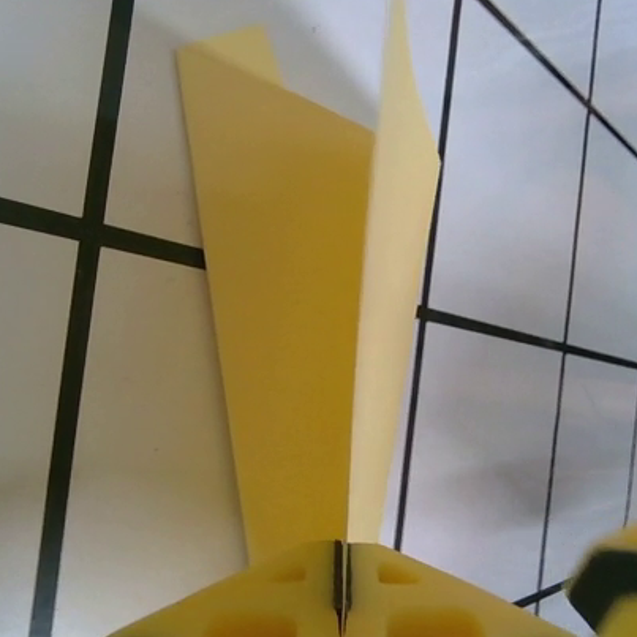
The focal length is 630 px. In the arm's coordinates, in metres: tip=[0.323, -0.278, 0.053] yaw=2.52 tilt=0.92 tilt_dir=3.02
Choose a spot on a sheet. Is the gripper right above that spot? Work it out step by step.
Sheet: at (307, 313)
Where the gripper would land: (174, 511)
Gap right in the image ≈ 0.034 m
Gap up in the image ≈ 0.038 m
Image right, in the arm's axes = (cos(yaw), sin(yaw)) = (cos(2.52), sin(2.52)) = (-0.813, 0.582)
Image up, in the arm's axes = (-sin(yaw), cos(yaw)) = (-0.582, -0.813)
Move = gap right × image right + gap up × image up = 0.034 × (-0.813, 0.582) + 0.038 × (-0.582, -0.813) = (-0.050, -0.011) m
New position = tip + move = (0.323, -0.278) + (-0.050, -0.011) = (0.273, -0.289) m
Distance to move = √((-0.050)² + (-0.011)²) = 0.051 m
Lined up (within 0.02 m)? 0.051 ≥ 0.02, so no
